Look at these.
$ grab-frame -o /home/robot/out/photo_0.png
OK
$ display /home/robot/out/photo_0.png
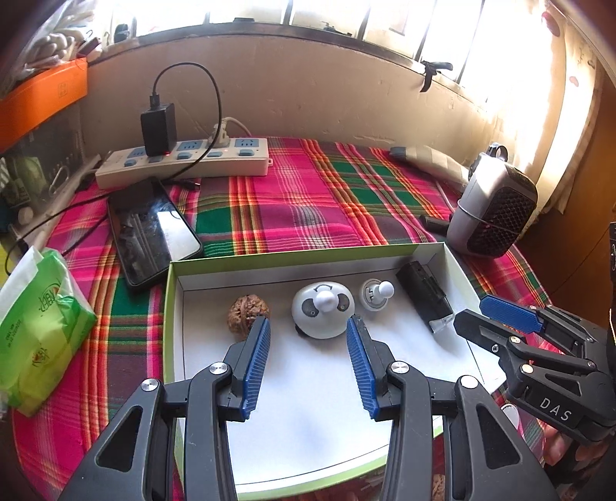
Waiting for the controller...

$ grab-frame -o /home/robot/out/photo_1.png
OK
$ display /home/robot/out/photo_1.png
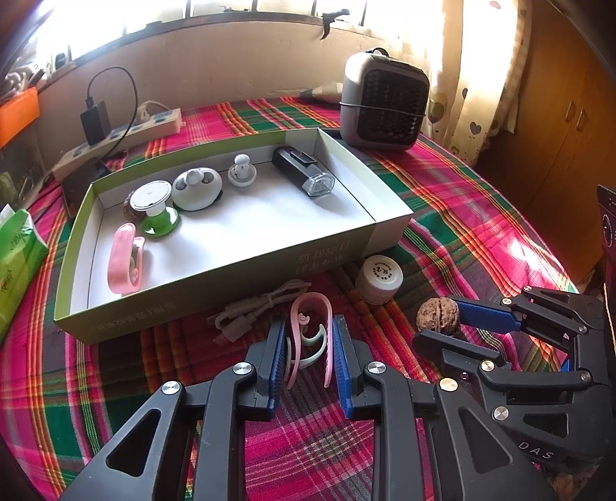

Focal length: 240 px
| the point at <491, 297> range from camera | 15.9 cm |
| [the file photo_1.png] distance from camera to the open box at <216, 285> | 11.4 cm |
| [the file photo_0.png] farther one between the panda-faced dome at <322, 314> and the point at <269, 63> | the point at <269, 63> |
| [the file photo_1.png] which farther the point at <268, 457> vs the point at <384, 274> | the point at <384, 274> |
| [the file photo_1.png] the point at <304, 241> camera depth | 12.2 cm |
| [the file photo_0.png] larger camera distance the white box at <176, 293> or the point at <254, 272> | the point at <254, 272> |
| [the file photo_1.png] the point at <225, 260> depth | 15.2 cm |
